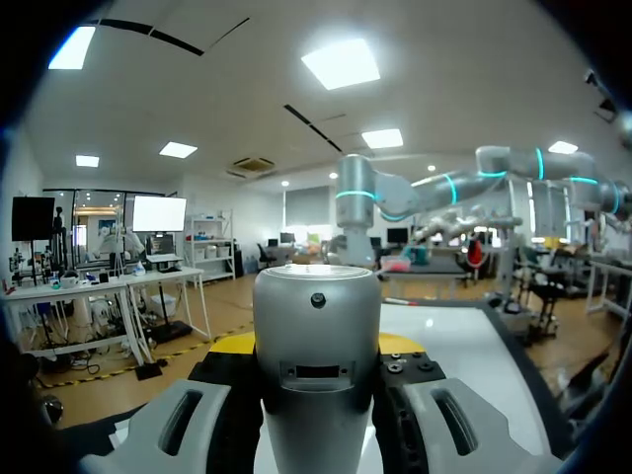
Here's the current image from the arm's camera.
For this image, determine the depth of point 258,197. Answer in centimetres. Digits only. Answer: 577.4
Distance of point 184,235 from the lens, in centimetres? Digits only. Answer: 403.1
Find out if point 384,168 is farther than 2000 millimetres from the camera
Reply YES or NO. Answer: YES
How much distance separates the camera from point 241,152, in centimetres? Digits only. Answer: 343.0
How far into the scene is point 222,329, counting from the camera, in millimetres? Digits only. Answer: 2080
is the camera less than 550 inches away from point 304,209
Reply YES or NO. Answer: YES
